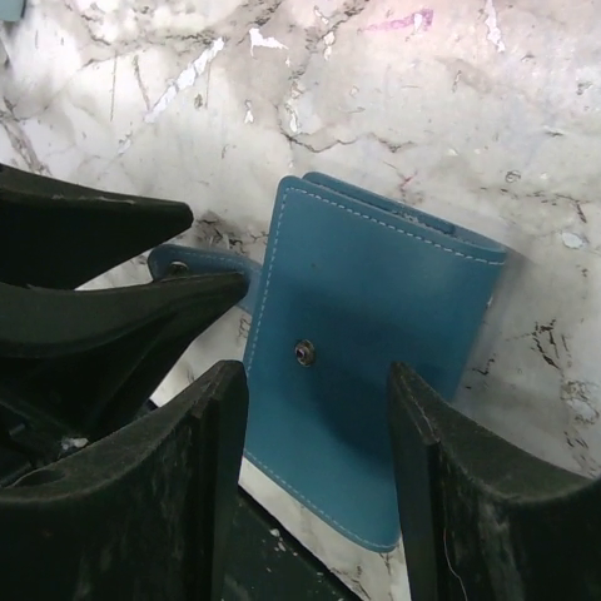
The Euclidean distance from the gripper fingertips to the round metal snap at (302, 351) is 1.0 inches.
